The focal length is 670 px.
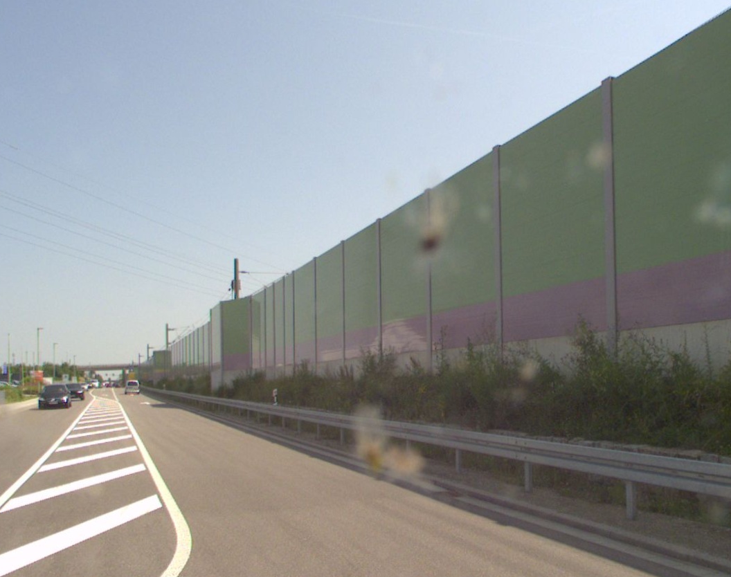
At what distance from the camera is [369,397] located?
18.3 m

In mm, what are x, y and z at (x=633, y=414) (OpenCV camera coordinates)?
(4122, 1901, 9956)

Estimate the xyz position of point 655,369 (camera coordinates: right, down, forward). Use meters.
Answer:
(4.41, 1.21, 9.94)

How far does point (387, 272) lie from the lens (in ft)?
73.0

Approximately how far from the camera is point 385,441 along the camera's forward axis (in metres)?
15.3

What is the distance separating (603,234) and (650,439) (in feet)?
14.5

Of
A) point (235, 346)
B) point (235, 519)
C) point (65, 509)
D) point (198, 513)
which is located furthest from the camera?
point (235, 346)

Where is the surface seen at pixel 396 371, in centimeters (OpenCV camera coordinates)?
(92, 239, 1908)

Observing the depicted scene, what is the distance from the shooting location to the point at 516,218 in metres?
15.2

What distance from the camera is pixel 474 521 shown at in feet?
23.7

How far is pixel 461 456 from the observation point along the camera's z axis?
10853 millimetres

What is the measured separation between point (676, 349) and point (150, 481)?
862cm

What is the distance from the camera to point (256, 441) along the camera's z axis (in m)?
17.8

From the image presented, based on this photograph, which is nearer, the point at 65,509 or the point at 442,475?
the point at 65,509

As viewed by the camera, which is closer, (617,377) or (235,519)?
(235,519)

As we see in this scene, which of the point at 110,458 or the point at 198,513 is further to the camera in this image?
the point at 110,458

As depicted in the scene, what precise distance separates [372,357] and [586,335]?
11.3 metres

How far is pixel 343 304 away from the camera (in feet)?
85.9

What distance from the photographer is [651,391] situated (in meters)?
9.75

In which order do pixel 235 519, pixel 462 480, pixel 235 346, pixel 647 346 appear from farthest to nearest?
pixel 235 346 → pixel 647 346 → pixel 462 480 → pixel 235 519

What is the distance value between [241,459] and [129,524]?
19.9 ft

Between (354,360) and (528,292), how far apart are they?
1135 cm

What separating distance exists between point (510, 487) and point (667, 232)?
5.02 meters
